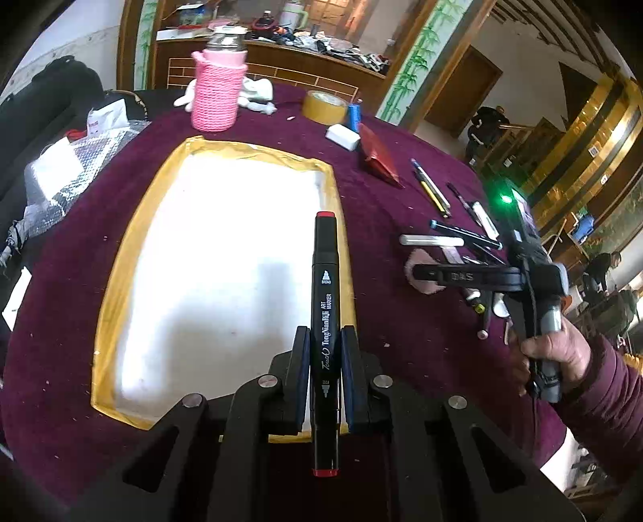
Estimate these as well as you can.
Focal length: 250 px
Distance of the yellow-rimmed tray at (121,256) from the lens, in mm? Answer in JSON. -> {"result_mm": 154}
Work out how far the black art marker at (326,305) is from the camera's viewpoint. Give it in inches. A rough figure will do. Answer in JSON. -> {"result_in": 5}
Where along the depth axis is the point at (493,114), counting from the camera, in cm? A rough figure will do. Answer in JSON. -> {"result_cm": 196}
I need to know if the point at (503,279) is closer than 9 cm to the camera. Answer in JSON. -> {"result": false}
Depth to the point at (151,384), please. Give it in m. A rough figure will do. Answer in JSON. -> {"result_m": 0.14}
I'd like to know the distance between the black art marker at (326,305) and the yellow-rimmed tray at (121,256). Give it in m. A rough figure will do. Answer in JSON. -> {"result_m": 0.17}
